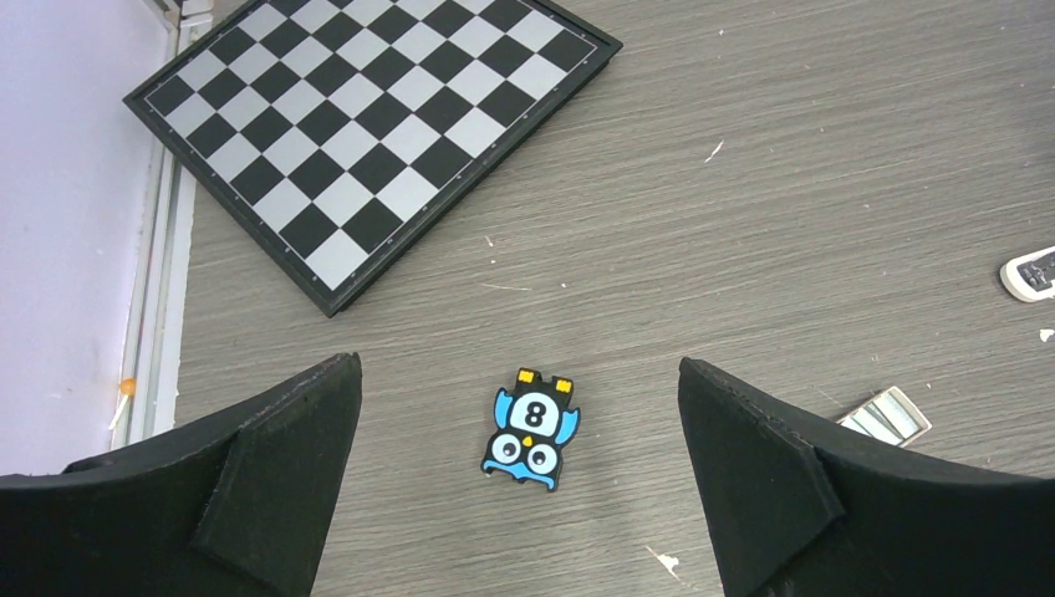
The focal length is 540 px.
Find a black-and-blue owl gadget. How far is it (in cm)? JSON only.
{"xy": [536, 422], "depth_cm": 33.3}
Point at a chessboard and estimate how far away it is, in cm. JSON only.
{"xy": [342, 108], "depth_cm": 43.8}
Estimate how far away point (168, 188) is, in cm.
47.2
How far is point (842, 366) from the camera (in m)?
0.343
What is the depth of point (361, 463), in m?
0.353
